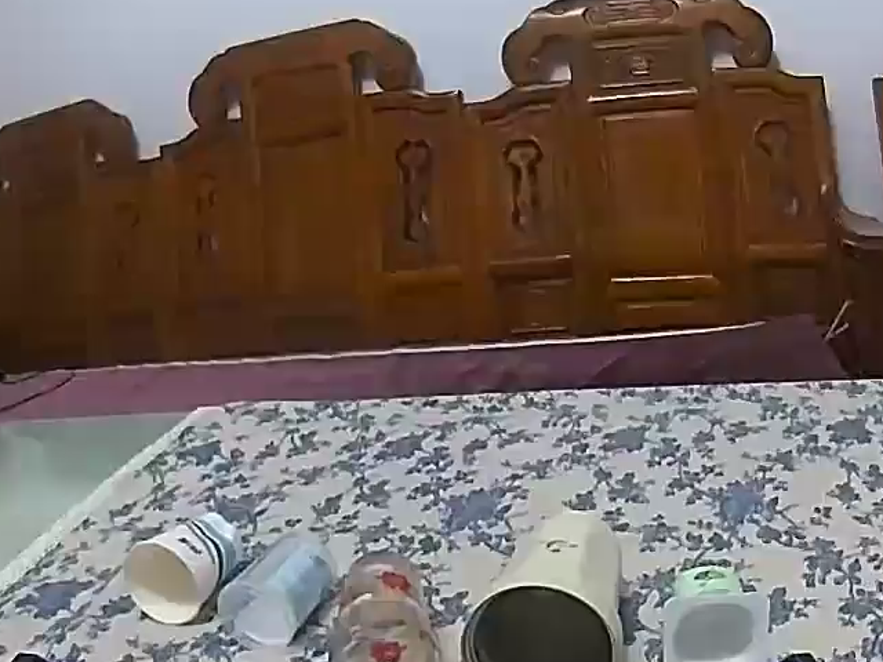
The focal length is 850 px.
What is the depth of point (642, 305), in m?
1.542
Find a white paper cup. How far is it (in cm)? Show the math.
Pixel: (177, 573)
Edge pixels: (165, 530), (208, 604)
Apparent span = √((208 - 165)² + (604 - 530)²) = 86 px
True span ≈ 6.5 cm
Distance = focal length × true span / apparent span = 850 × 6.5 / 86 = 64.2 cm
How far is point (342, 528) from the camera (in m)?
0.740
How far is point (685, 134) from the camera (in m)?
1.471
